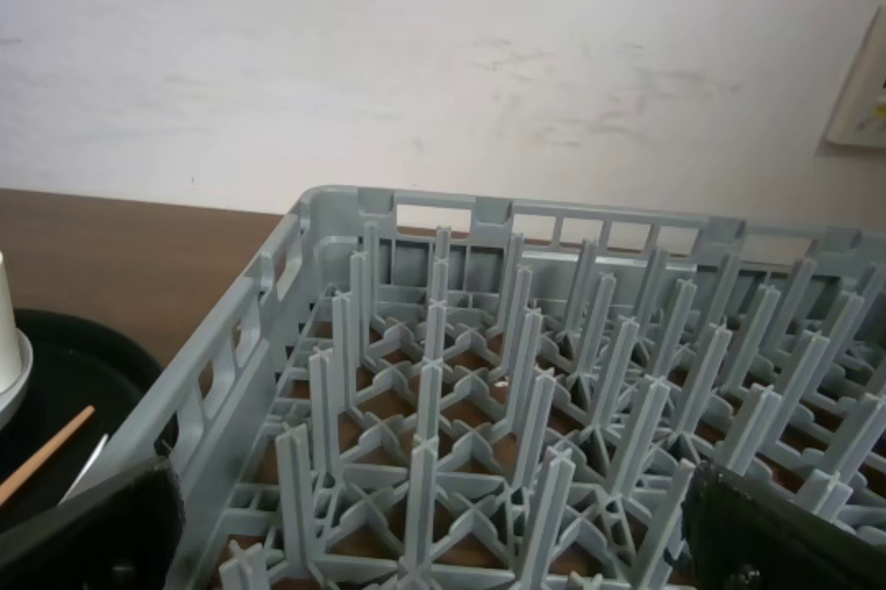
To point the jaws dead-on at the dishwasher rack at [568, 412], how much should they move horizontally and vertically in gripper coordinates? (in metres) 0.088 meters to the right, 0.143 meters down
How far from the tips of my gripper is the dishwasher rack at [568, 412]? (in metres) Around 0.271 meters
